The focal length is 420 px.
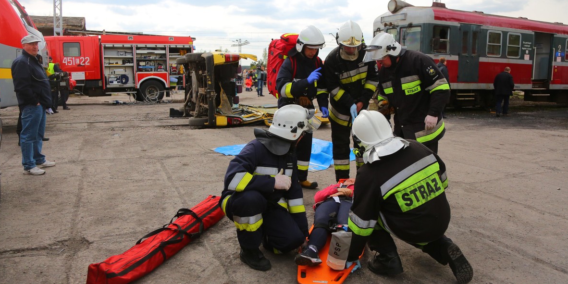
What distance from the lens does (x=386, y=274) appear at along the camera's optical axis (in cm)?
307

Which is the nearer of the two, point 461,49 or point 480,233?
point 480,233

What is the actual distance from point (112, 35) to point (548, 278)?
59.8 ft

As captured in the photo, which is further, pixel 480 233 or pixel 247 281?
pixel 480 233

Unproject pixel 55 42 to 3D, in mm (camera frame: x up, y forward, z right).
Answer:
(4083, 17294, -9334)

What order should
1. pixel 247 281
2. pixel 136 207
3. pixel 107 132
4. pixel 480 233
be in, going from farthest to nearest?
pixel 107 132
pixel 136 207
pixel 480 233
pixel 247 281

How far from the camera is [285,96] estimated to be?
4773 millimetres

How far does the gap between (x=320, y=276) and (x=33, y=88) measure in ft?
17.3

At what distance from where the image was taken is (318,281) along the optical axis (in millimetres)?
2936

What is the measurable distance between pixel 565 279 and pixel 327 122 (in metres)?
7.73

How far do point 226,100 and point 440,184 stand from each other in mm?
8035

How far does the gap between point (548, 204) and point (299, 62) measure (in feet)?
10.5

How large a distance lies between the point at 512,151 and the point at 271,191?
6314 millimetres

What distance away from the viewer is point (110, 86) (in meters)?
18.2

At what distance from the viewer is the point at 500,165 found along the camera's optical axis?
663 cm

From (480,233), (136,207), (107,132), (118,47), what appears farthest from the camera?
(118,47)

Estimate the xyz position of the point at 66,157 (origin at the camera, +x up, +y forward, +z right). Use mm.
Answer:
(-258, 7109, -3651)

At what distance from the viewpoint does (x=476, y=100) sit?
49.8 ft

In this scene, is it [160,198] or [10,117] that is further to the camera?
[10,117]

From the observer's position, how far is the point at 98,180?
5.69 metres

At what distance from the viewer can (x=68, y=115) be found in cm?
1371

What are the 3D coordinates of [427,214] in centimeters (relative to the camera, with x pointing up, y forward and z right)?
(-48, 283, 96)

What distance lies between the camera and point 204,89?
10320mm
